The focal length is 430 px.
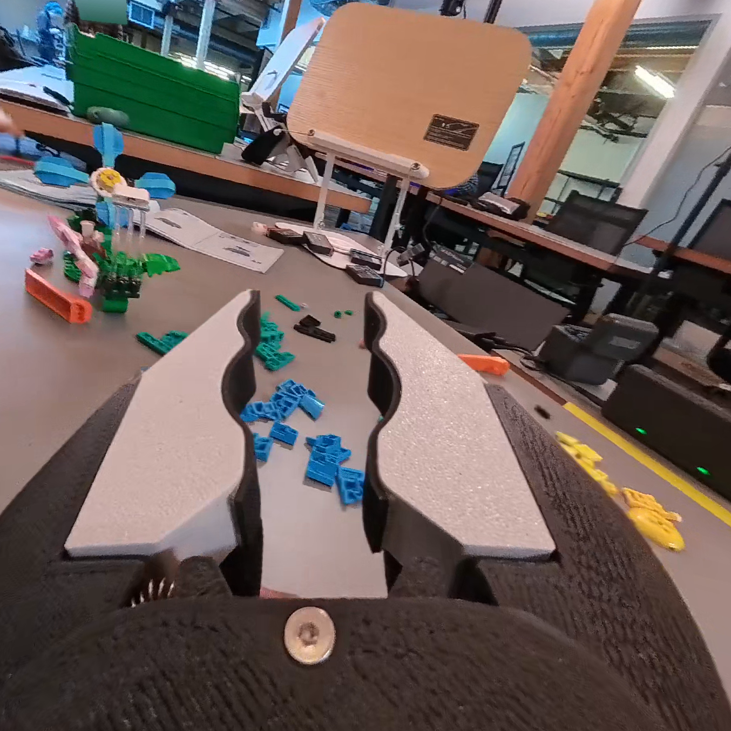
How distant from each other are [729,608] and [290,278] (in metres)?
0.452

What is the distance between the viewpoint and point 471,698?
0.050m

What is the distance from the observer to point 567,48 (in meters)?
4.470

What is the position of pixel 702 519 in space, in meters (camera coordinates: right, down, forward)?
(0.238, 0.109, 0.358)

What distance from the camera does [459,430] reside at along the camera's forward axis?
86mm

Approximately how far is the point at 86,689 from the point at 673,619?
2.76 inches

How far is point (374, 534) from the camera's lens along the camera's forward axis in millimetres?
215

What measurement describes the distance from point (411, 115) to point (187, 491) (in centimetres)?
70.7

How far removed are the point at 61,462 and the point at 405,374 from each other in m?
0.069

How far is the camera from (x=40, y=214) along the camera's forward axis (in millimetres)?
429

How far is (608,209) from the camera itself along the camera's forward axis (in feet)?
7.981

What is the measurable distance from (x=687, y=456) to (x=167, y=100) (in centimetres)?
88.2

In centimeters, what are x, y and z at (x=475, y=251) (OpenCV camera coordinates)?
(77.7, -86.2, 328.7)

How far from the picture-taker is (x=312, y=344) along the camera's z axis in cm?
38.6

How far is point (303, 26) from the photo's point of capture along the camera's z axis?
1.016 m

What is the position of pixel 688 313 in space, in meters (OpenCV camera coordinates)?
(1.220, -0.215, 1.839)

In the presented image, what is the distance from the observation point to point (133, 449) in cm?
7.5

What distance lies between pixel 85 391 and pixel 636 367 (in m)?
0.466
